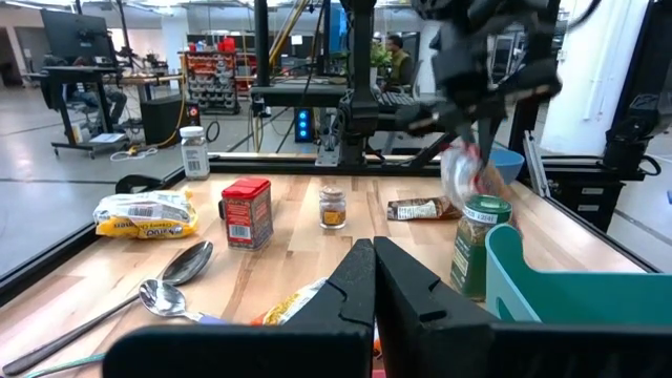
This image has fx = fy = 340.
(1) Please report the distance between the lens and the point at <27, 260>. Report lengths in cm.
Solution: Around 39.8 centimetres.
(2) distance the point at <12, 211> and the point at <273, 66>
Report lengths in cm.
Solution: Around 274.3 centimetres.
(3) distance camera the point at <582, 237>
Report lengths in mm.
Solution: Around 497 millimetres.
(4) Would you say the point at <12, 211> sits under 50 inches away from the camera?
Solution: No.
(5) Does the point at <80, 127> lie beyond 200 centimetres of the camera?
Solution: Yes.
